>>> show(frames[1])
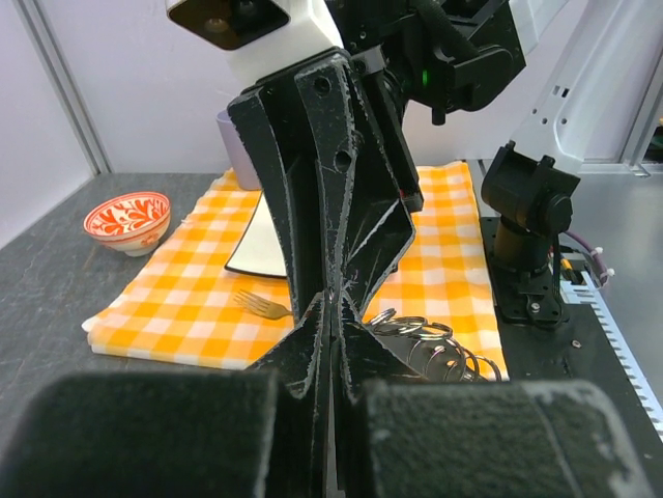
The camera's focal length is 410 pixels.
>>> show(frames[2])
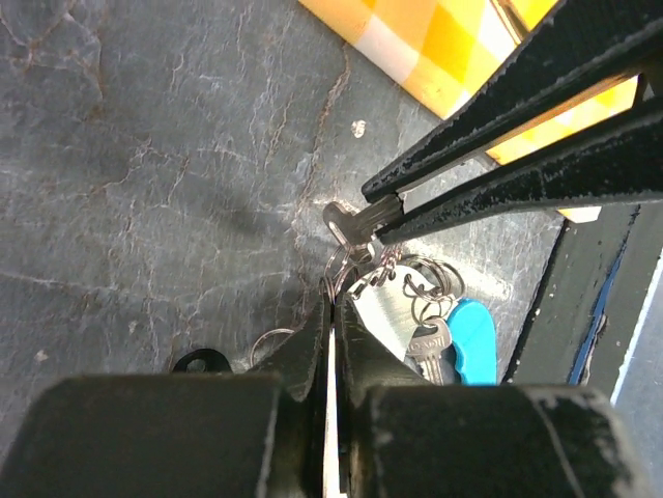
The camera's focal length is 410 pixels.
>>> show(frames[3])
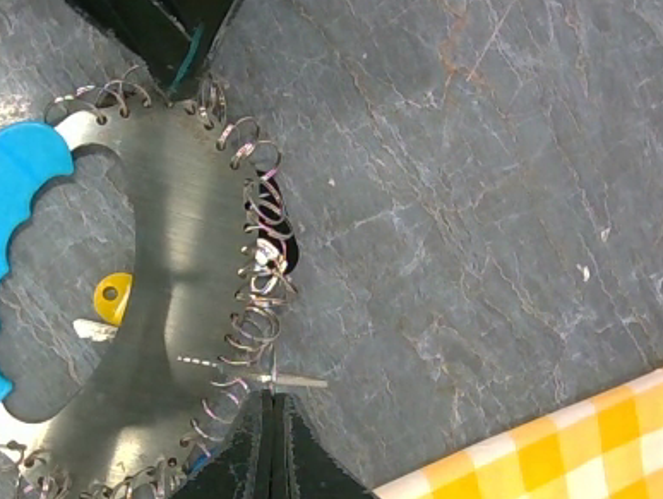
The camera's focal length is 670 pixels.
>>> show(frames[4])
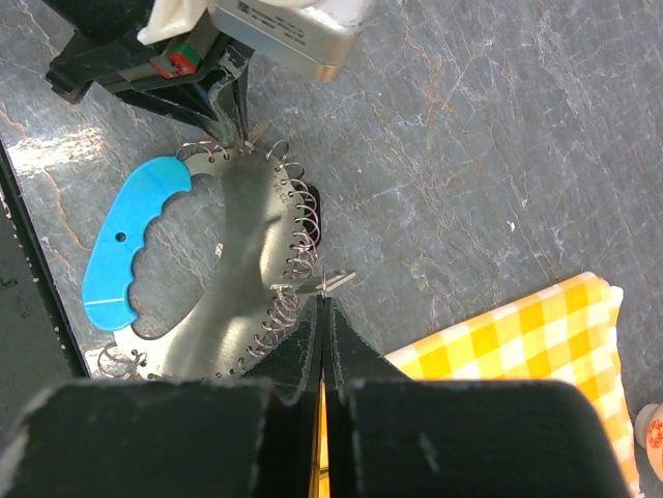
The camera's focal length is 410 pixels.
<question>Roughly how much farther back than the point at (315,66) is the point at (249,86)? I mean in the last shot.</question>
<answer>16.2 cm</answer>
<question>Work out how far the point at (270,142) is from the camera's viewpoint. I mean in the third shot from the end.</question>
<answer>14.9 cm</answer>
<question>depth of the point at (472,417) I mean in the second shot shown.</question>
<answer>3.2 cm</answer>
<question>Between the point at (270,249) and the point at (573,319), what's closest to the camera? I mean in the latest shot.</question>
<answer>The point at (270,249)</answer>
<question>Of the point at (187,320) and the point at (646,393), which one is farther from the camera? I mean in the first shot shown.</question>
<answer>The point at (187,320)</answer>
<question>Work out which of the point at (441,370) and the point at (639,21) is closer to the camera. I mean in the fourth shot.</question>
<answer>The point at (441,370)</answer>
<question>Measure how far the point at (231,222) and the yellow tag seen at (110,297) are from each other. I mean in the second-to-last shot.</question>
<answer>6.1 cm</answer>
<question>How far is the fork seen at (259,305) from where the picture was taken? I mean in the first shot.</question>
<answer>47.4 cm</answer>
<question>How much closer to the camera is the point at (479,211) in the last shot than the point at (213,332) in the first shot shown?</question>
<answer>9.5 cm</answer>
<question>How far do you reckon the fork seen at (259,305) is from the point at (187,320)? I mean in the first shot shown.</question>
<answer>8.2 cm</answer>
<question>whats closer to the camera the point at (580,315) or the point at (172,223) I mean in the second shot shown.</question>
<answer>The point at (172,223)</answer>
